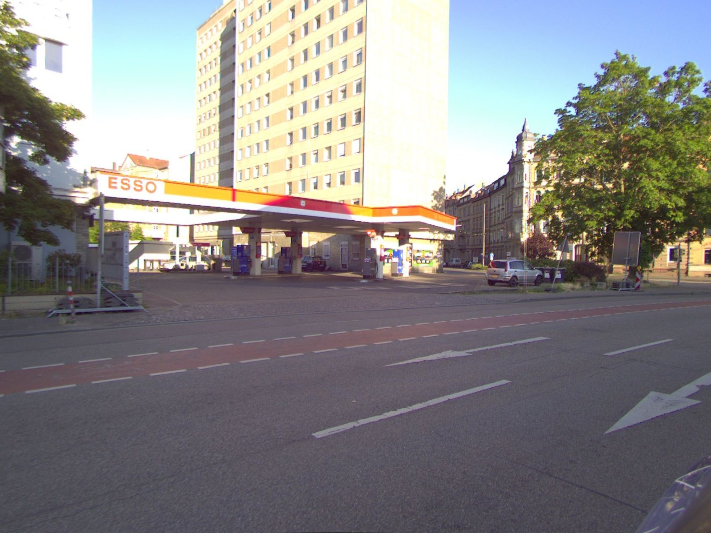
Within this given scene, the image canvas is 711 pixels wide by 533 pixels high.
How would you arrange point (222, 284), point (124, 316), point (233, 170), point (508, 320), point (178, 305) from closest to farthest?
point (124, 316)
point (508, 320)
point (178, 305)
point (222, 284)
point (233, 170)

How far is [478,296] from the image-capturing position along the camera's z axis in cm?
1976

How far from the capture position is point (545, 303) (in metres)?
18.1

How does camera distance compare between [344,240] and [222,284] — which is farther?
[344,240]

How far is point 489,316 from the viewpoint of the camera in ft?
42.4

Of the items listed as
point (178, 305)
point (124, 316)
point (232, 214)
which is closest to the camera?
point (124, 316)

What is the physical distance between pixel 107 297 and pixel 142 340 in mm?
4355

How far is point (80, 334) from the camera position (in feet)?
29.0

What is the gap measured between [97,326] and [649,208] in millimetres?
39303

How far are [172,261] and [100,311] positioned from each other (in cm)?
2571

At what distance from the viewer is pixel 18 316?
10.4 m

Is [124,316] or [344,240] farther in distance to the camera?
[344,240]

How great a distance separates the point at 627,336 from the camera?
31.7 feet

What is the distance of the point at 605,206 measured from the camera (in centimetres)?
3219

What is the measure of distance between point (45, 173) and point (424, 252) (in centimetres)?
3640

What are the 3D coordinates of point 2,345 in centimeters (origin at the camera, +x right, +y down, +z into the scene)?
(-628, 136, 757)

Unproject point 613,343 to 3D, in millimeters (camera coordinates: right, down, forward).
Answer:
(4918, 1408, 8681)

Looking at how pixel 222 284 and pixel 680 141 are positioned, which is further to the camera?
pixel 680 141

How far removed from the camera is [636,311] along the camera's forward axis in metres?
14.9

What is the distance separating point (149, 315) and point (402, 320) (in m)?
6.62

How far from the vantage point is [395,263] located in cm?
3233

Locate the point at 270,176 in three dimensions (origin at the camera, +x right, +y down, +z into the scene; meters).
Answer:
(-10.27, -10.44, 52.52)

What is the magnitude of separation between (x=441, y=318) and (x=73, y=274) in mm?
13169
